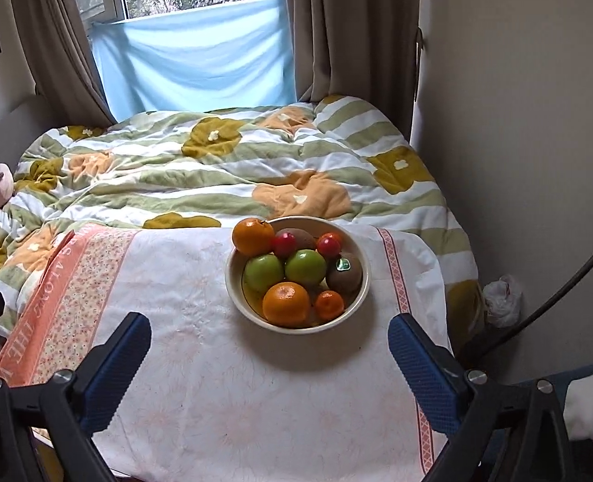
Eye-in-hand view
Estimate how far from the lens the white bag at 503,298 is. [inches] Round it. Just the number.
26
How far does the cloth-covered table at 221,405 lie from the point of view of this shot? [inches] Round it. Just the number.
11
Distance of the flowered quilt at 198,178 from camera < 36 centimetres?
Nope.
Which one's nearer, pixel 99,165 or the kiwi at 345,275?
kiwi at 345,275
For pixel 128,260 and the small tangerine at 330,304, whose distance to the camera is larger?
pixel 128,260
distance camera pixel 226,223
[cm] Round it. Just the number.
74
